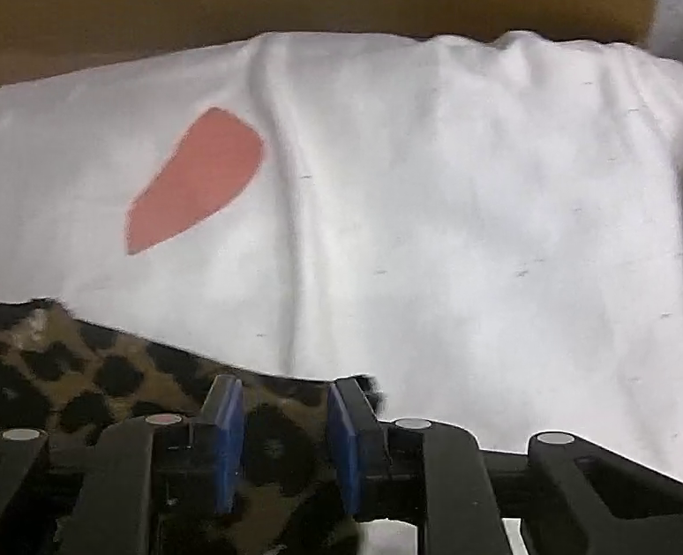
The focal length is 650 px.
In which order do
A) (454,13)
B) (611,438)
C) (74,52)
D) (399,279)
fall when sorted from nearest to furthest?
(611,438) → (399,279) → (454,13) → (74,52)

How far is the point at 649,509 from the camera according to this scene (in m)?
0.07

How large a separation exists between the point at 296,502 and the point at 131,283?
0.12m

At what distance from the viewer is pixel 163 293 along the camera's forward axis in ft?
0.82

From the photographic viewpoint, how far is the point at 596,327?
0.656 feet

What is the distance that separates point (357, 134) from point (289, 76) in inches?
2.15

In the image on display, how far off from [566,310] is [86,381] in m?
0.16

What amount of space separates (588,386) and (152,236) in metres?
0.18

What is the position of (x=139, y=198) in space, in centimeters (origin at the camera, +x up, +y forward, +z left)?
(3.4, 28.2, 8.9)

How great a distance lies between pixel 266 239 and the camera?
0.827 feet

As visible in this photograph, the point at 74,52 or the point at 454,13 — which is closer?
the point at 454,13

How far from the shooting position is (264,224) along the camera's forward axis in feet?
0.84

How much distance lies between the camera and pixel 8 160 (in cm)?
32.1

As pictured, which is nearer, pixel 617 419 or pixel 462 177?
pixel 617 419

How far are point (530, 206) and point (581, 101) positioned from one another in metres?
0.05

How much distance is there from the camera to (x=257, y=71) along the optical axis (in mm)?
299

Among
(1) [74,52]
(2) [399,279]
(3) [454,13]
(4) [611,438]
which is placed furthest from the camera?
(1) [74,52]

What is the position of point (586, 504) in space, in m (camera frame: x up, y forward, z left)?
(-0.027, 0.072, -0.029)

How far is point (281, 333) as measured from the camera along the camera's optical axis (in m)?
0.23

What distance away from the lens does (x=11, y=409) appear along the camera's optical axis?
19.3 centimetres

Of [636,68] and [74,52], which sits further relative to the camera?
[74,52]

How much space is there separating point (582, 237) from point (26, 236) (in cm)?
23.9

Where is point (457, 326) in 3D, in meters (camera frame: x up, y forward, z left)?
(-0.016, 0.214, -0.038)
